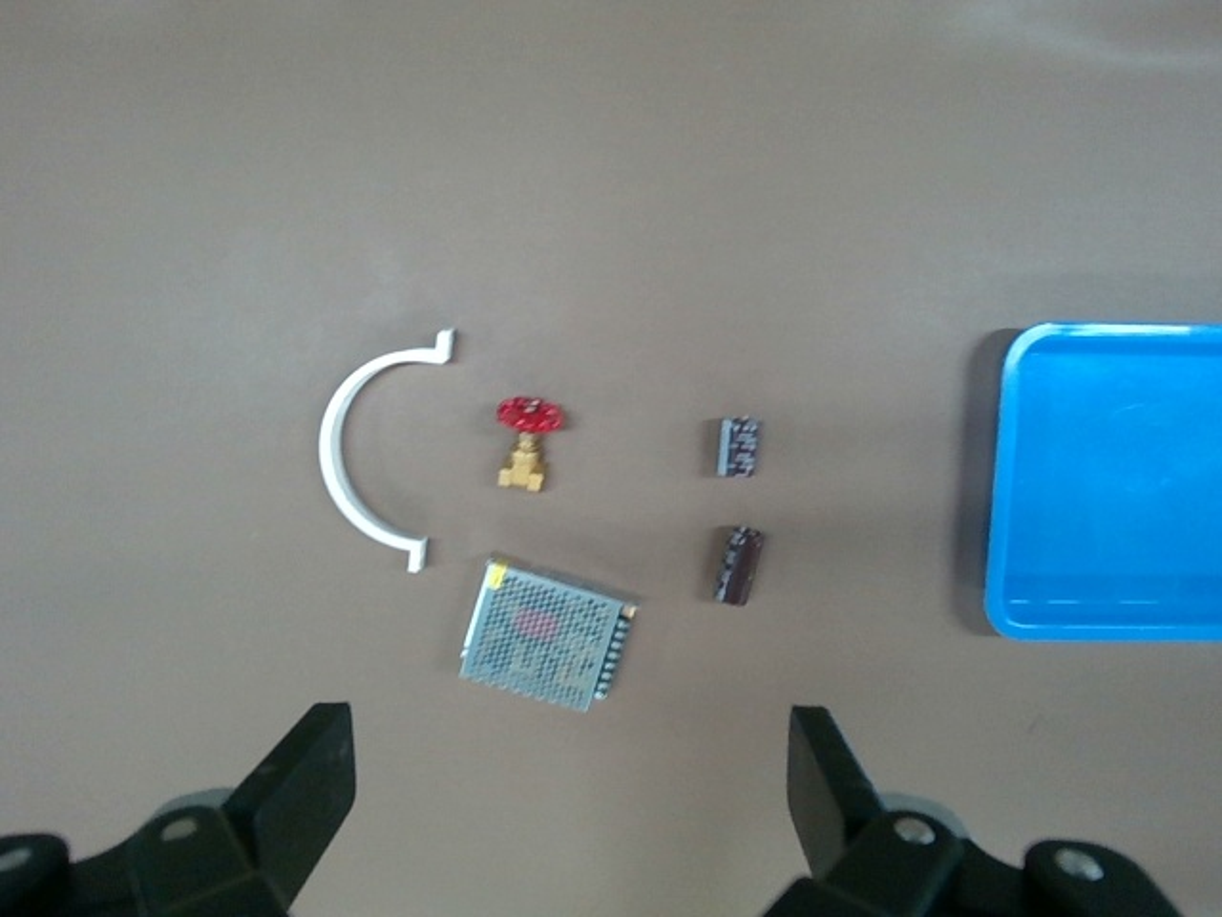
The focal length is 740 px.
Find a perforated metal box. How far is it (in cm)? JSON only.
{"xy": [548, 631], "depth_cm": 60.9}
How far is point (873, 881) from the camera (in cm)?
9.3
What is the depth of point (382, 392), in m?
0.61
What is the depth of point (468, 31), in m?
0.58
